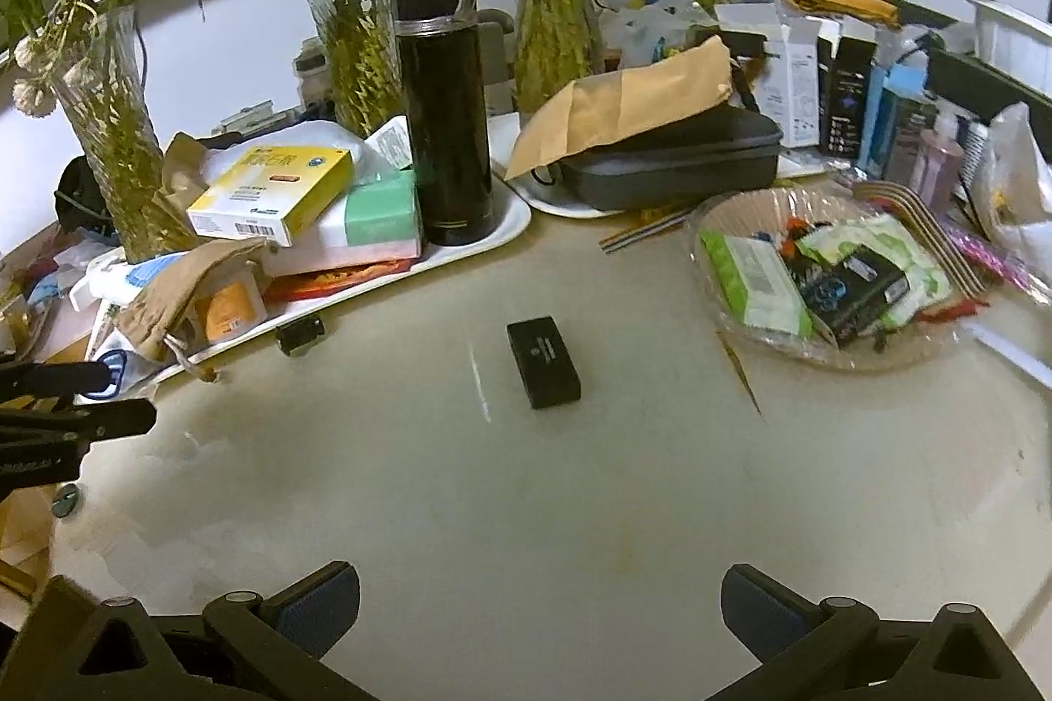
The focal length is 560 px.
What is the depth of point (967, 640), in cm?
6.7
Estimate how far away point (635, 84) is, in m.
0.403
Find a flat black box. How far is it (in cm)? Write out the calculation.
Position in the image: (544, 362)
Endpoints: (518, 371), (569, 354)
Apparent size = sqrt((569 - 518)^2 + (371 - 354)^2) = 54 px
Physical size: about 3.3 cm
Depth = focal length * physical size / apparent size = 560 * 3.3 / 54 = 34.2 cm
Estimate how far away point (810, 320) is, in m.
0.350
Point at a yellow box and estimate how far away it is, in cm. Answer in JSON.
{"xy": [272, 193], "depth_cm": 36.7}
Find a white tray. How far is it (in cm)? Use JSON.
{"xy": [510, 227], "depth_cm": 45.8}
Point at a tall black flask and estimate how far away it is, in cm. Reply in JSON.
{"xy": [443, 104], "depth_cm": 36.6}
